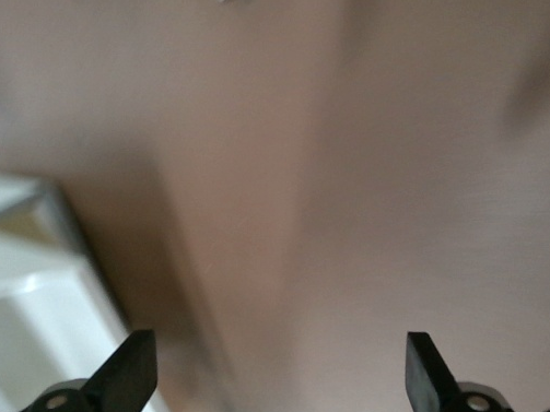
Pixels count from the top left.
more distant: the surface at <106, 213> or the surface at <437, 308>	The surface at <106, 213>
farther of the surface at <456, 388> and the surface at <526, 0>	The surface at <526, 0>
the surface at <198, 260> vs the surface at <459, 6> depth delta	0.221 metres
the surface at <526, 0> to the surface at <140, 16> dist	0.236 metres
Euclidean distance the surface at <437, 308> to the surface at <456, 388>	0.158 metres
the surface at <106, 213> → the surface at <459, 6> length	0.392 metres
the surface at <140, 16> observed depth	0.289 metres
